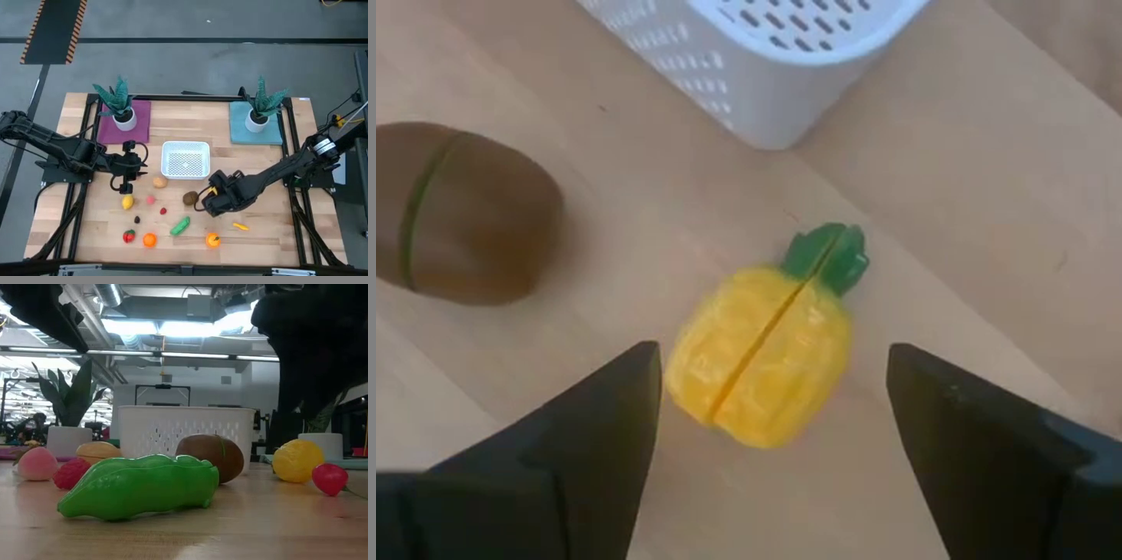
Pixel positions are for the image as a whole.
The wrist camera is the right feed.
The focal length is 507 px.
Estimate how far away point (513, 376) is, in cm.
18.4
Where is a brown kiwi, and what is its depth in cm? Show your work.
Location: (445, 214)
Edges: (417, 291), (462, 131)
Span in the image = √((462 − 417)² + (291 − 131)²) = 166 px
True span ≈ 5.0 cm
Distance from the camera = focal length × true span ÷ span in the image = 507 × 5.0 ÷ 166 = 15.3 cm
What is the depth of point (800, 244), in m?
0.168
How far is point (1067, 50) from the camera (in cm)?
19.4
